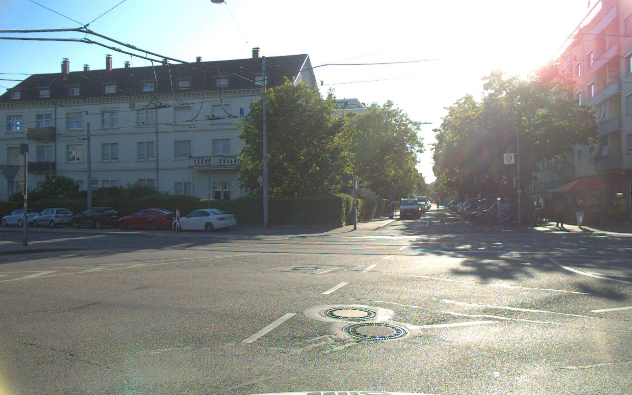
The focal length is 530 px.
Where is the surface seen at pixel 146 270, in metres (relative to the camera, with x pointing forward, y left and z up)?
(12.44, 4.09, -1.69)

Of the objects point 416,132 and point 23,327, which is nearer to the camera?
point 23,327

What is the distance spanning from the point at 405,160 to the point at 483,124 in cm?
3639

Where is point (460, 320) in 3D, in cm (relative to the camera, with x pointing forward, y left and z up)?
(670, -175, -152)

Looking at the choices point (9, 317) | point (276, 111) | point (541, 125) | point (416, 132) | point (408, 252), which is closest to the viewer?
point (9, 317)

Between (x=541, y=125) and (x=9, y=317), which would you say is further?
(x=541, y=125)

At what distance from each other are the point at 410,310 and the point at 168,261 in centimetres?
892

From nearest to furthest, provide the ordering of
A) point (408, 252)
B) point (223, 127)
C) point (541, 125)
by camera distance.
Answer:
point (408, 252), point (541, 125), point (223, 127)

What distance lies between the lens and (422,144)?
238 feet

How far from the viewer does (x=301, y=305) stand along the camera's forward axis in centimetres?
744

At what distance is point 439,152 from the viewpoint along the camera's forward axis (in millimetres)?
53498

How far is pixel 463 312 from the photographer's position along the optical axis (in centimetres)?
727

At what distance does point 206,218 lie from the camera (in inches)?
1309

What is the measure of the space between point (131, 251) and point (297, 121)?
27429 millimetres

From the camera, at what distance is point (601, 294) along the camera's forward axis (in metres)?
8.63

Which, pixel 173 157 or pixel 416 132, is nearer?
pixel 173 157

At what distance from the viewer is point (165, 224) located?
35.7 meters

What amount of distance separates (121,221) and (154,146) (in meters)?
22.3

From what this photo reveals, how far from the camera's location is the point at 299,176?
139ft

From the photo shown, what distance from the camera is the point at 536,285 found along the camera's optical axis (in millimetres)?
9480

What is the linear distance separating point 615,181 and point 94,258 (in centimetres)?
4023

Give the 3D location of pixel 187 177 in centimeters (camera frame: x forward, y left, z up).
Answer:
(5745, 1448, 168)

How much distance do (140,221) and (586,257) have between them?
29.7 m
